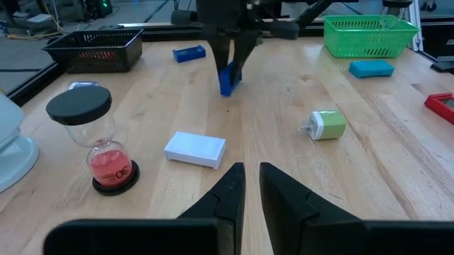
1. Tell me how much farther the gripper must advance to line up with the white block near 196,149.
130 millimeters.
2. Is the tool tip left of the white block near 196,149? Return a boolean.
False
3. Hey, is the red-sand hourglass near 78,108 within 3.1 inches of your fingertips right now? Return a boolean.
False
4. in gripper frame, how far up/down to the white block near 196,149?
49 millimeters down.
